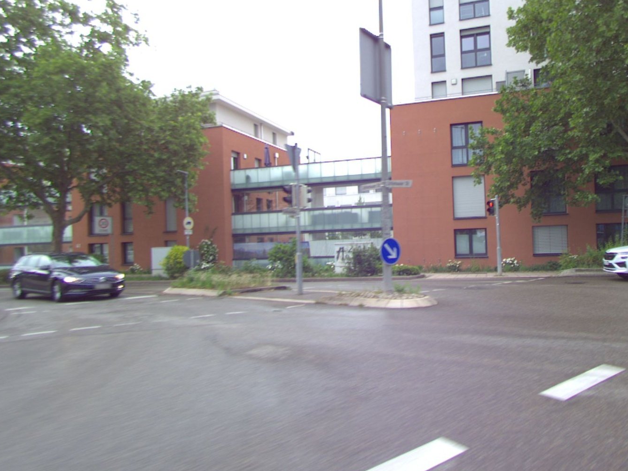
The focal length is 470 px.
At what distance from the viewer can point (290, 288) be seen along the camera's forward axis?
15.1m

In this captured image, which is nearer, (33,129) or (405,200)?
(33,129)

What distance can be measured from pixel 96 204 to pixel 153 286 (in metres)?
13.1

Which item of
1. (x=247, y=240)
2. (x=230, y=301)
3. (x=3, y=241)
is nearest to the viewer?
(x=230, y=301)

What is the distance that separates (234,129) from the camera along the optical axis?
32.1 metres

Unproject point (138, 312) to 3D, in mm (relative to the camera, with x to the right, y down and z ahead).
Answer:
(-3906, 1668, 10923)

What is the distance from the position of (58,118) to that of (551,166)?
21.7m

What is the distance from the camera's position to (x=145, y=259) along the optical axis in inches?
1304

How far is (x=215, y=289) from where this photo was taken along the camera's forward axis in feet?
47.2

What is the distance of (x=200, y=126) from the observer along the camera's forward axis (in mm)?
26935

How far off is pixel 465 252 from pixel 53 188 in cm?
2487

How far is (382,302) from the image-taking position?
9.94 metres

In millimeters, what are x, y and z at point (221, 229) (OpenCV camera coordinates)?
(-5868, -385, 30847)

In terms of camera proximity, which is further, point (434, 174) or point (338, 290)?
point (434, 174)

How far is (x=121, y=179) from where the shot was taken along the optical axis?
27.0 meters

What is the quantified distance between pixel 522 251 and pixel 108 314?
20405 millimetres

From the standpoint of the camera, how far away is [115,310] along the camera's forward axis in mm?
11715

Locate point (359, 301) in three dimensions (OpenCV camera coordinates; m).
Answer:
(1.02, 1.42, 10.37)

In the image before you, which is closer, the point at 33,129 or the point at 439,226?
the point at 33,129

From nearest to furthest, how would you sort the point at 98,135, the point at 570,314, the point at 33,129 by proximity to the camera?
the point at 570,314, the point at 33,129, the point at 98,135

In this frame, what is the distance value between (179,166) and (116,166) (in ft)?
25.9

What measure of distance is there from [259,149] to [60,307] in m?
24.1

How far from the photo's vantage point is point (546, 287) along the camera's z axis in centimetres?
1213
